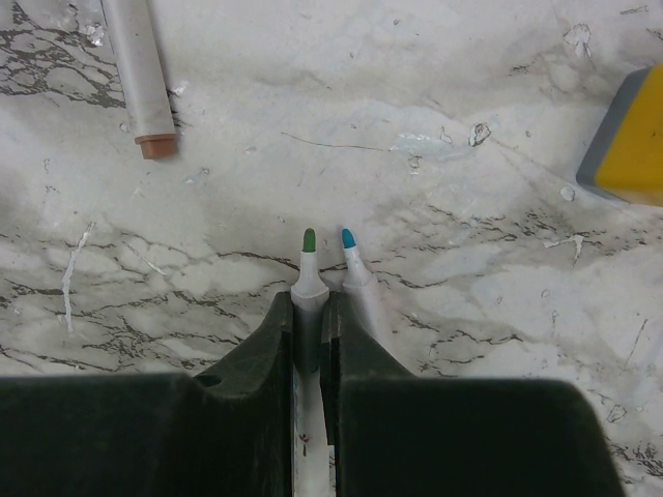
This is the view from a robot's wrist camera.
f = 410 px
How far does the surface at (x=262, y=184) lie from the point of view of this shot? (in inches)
5.6 inches
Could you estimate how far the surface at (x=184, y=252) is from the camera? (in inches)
5.8 inches
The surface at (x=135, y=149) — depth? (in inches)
5.4 inches
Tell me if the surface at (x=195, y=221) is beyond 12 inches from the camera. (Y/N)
N
